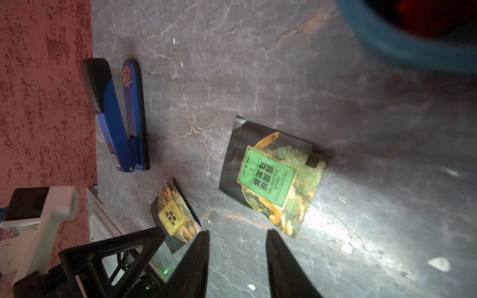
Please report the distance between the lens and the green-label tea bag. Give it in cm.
15.1 centimeters
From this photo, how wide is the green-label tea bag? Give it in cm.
9.0 centimeters
